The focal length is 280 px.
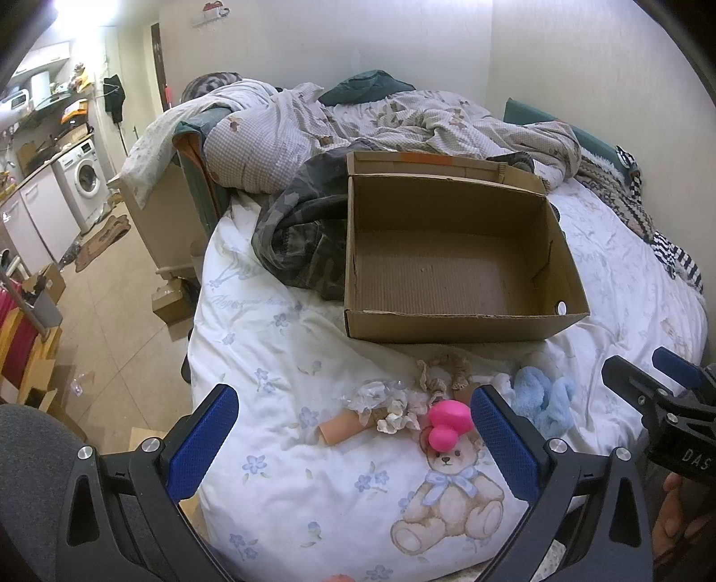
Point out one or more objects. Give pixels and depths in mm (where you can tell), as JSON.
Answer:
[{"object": "pink toy", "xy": [445, 423], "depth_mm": 228}, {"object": "camouflage garment", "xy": [300, 233], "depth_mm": 381}, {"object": "washing machine", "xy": [85, 177]}, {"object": "fluffy blue cloth", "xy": [544, 401], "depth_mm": 229}, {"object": "bed", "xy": [287, 340], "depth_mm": 317}, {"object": "empty open cardboard box", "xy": [452, 269], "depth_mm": 373}]

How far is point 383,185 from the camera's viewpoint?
32.3 centimetres

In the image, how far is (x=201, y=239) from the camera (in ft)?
2.65

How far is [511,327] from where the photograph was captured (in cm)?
26.2

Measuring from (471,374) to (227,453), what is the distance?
0.910 ft

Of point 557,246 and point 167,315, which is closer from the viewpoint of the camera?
point 557,246

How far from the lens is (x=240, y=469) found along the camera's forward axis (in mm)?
215

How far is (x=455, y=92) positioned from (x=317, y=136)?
1.43 m

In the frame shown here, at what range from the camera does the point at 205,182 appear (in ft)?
1.59

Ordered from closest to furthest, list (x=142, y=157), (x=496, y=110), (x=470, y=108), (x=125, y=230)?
1. (x=142, y=157)
2. (x=470, y=108)
3. (x=496, y=110)
4. (x=125, y=230)

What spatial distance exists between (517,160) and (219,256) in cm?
57.1

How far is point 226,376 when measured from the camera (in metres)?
0.28

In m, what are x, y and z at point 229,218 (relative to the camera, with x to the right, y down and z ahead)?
(-0.260, -0.178, 0.512)

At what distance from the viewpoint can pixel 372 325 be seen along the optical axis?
0.27 meters

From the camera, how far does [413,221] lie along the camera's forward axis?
38.3 cm

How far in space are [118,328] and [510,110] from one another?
236.6 centimetres

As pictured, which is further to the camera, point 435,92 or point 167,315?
point 435,92

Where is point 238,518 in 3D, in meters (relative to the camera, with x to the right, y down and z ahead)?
(-0.108, 0.198, 0.181)
